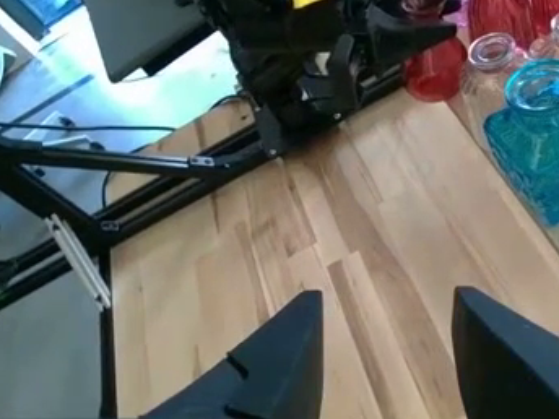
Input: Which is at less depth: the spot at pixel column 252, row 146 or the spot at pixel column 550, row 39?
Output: I'd say the spot at pixel column 550, row 39.
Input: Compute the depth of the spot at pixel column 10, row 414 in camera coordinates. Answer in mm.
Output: The depth is 1983 mm.
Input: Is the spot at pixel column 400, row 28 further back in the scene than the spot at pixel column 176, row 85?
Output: no
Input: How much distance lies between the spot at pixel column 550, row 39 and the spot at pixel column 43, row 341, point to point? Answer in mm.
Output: Just about 2150 mm.
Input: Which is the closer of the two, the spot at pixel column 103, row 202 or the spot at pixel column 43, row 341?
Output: Closer: the spot at pixel column 103, row 202
